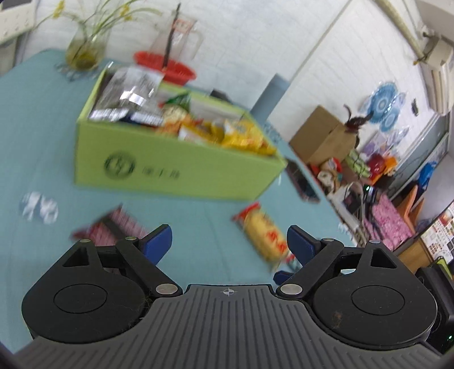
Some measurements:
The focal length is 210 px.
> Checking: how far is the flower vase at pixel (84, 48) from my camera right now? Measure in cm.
34.5cm
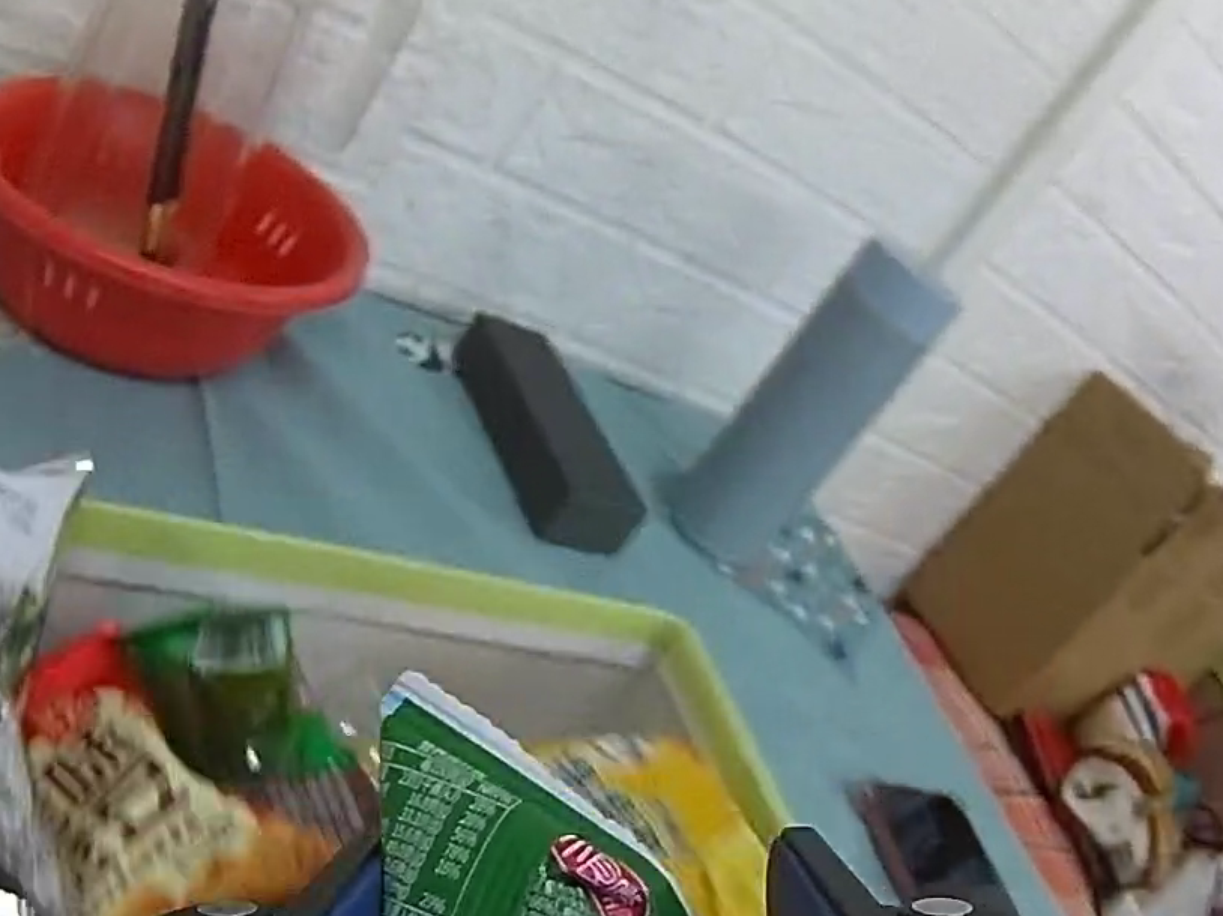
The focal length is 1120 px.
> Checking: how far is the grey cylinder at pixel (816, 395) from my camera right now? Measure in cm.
54.7cm
